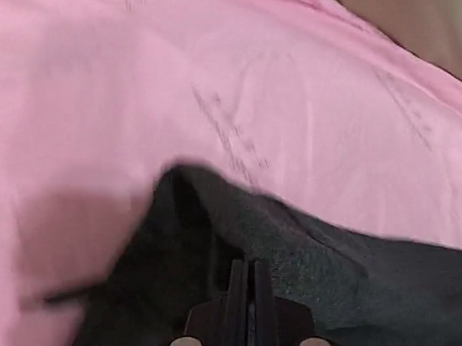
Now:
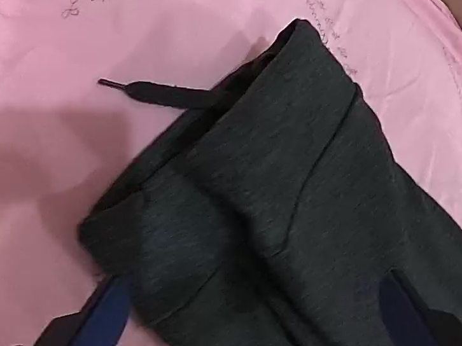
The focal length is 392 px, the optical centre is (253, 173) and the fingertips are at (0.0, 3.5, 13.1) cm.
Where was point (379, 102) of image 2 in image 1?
[301, 186]
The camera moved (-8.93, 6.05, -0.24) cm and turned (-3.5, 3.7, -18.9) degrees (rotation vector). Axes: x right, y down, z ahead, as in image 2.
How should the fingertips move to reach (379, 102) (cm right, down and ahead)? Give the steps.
Same point in image 1: (301, 186)
Lens distortion: small
Corrected for the turn = (301, 186) rotated by (3.5, -3.7, 18.9) degrees = (273, 173)
Parallax in x = 273 − 379 = -106 px
Pixels from centre = 273 − 253 = 20 px
Depth = (focal length × move right − pixels from centre × move ahead) / parallax = (392 × (-8.93) − 20 × (-0.24)) / (-106) = (-3500.56 − (-4.8)) / (-106) = -3495.76 / (-106) = 33.0 cm
Right of the camera ≈ 11.2 cm
Down from the camera ≈ -6.2 cm
From the fingertips = (right, down, depth) − fingertips = (11.2, -6.2, 33.0) − (0.0, 3.5, 13.1) = (11.2, -9.7, 19.9) cm
Is that point where the fingertips would close? no
